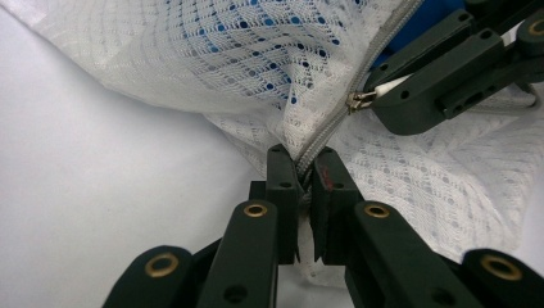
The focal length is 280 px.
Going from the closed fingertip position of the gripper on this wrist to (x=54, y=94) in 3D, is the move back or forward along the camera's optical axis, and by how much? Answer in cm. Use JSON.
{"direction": "forward", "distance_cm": 2.2}

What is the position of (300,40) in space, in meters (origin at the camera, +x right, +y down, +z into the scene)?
(0.009, -0.035, 0.085)

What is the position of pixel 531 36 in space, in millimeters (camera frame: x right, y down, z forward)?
(77, -35, 83)

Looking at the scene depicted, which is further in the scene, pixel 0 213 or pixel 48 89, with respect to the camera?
pixel 48 89

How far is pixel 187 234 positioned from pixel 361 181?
0.07 meters

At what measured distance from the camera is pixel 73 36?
6.05 inches

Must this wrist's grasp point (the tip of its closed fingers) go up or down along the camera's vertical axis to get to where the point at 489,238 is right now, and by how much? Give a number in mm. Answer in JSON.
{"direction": "down", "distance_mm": 27}

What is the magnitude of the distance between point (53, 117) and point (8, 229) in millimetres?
52

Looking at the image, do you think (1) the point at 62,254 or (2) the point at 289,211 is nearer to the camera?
(2) the point at 289,211

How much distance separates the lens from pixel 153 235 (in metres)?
0.10

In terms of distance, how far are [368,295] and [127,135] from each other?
0.382 feet

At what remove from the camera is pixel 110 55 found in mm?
133

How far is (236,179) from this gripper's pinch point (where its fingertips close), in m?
0.03

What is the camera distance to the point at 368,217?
6.4 cm

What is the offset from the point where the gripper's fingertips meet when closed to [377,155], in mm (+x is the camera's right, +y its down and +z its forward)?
(38, -7, 12)

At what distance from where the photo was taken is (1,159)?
116 millimetres

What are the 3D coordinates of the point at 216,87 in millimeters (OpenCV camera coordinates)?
(-20, -24, 101)

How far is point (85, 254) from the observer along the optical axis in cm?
9.9

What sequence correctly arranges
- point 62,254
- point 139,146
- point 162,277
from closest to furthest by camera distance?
point 162,277 → point 62,254 → point 139,146

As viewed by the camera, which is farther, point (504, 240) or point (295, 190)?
point (504, 240)

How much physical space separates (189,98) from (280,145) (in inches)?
1.61

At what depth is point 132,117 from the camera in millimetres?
132

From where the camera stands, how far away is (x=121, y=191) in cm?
11.2

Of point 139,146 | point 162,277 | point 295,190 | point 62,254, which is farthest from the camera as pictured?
point 139,146

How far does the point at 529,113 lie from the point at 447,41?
88 millimetres

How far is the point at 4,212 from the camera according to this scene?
0.10m

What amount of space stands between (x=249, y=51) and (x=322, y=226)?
0.06 metres
